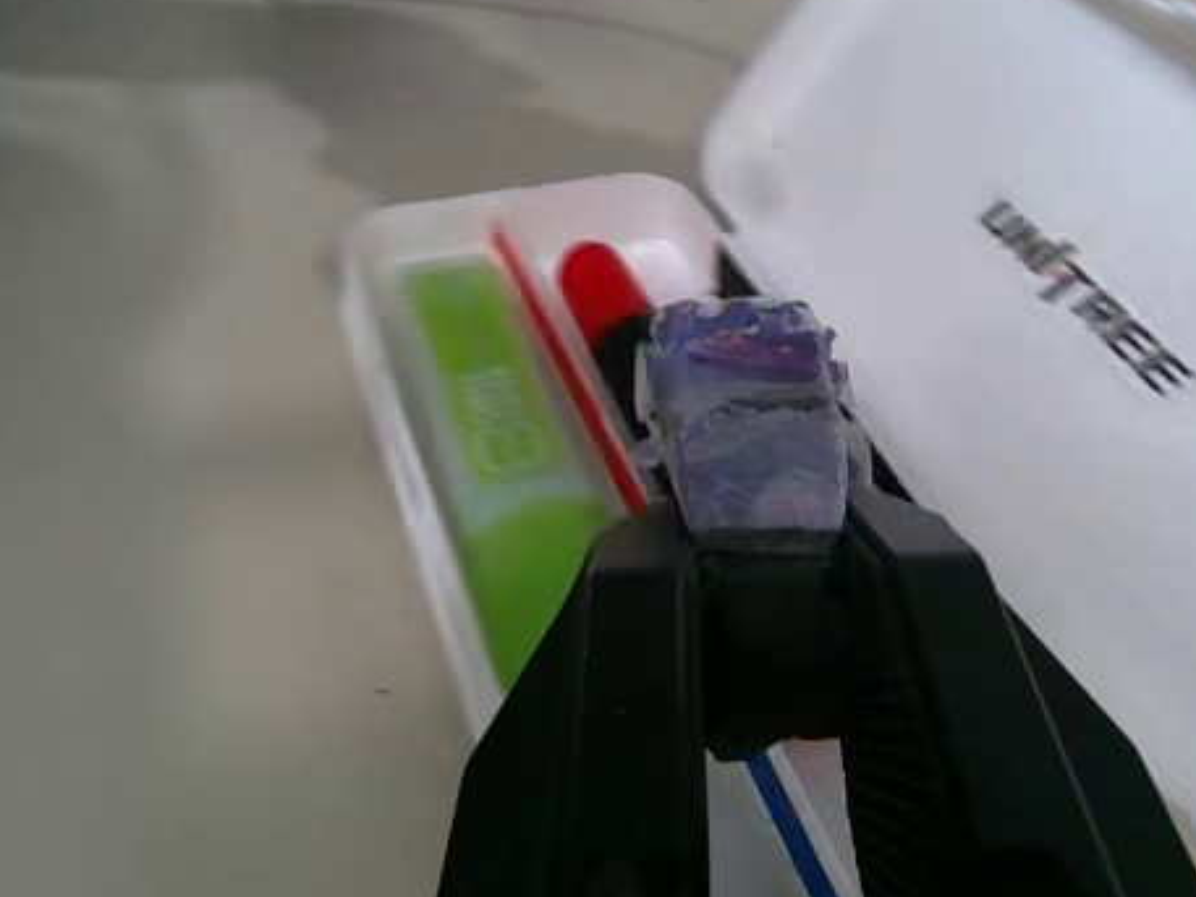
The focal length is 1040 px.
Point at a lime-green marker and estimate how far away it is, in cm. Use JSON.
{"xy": [522, 500], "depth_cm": 18.1}
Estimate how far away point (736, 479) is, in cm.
8.9
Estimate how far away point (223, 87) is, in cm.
29.9
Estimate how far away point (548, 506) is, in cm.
18.0
